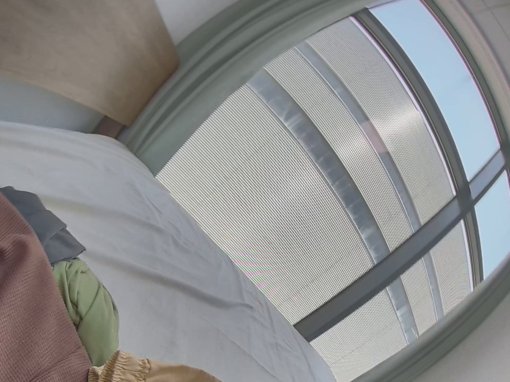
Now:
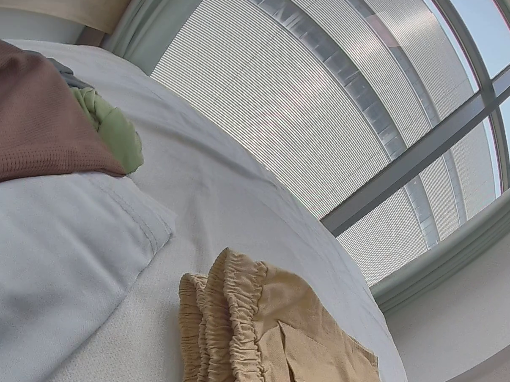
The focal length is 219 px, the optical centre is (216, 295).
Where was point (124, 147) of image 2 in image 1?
[101, 343]
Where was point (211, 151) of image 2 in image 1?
[191, 286]
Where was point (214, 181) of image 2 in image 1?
[187, 331]
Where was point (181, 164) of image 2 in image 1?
[157, 319]
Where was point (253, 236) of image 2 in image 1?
out of view
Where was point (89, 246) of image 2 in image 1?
out of view
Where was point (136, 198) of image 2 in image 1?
out of view
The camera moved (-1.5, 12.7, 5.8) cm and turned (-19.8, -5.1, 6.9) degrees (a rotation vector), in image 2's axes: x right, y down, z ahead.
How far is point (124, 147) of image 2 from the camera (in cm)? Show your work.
Same point in image 1: (101, 343)
Lens distortion: too large to triangulate
Depth by eye ≈ 17.4 cm
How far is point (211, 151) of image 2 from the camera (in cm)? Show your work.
Same point in image 1: (191, 286)
Lens distortion: too large to triangulate
Depth by eye ≈ 43.7 cm
